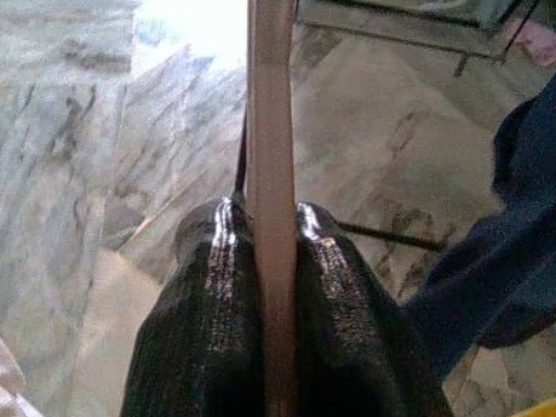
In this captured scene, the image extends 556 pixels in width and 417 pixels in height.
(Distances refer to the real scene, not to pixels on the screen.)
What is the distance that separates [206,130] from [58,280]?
43.5cm

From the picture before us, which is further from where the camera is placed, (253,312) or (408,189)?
(408,189)

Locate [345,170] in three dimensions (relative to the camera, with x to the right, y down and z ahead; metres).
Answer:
(0.137, -0.078, 1.016)

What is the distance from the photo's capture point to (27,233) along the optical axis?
0.850 meters

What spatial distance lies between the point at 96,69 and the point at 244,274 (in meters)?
1.187

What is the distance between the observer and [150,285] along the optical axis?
821 millimetres

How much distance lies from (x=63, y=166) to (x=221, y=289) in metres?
0.983

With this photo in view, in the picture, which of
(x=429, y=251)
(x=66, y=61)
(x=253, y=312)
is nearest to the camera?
(x=253, y=312)

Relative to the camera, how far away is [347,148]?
1.054 metres

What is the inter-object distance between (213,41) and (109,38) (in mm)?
260

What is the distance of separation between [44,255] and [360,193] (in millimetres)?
602

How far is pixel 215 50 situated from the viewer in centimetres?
121.1

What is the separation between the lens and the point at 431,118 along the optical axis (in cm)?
113.9

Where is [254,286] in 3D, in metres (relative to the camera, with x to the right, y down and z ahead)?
(-0.003, 0.011, 0.068)

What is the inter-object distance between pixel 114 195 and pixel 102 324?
26.0cm

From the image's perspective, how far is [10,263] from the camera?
0.814 m

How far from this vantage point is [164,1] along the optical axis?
4.307 feet

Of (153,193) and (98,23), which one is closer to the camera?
(153,193)

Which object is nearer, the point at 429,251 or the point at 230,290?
the point at 230,290

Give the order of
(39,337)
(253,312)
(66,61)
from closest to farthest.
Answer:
(253,312) → (39,337) → (66,61)

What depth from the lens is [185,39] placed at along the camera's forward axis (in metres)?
1.226

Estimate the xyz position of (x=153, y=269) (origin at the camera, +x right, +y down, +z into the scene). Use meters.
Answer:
(-0.218, 0.107, 0.838)

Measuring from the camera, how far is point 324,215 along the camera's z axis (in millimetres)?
85
